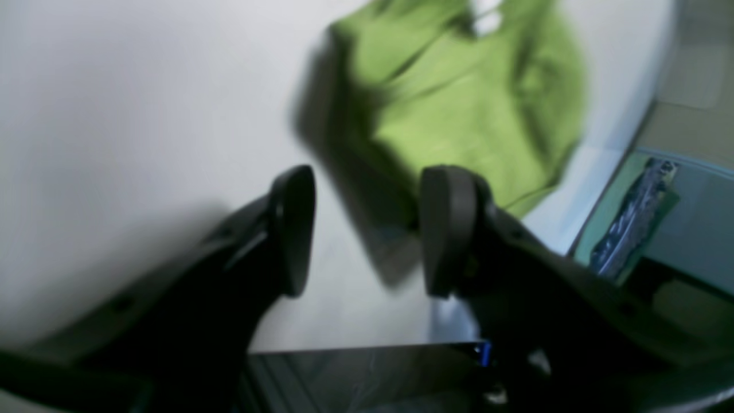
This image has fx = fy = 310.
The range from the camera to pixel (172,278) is 2.4 inches.
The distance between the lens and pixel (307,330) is 8.5 inches.
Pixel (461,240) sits 3.3 inches from the camera.
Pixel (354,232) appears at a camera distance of 8.3 inches.
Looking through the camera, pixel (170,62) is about 4.8 inches away.
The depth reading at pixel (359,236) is 8.5 inches.
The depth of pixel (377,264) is 9.3 inches.
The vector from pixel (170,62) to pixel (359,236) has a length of 5.5 inches.
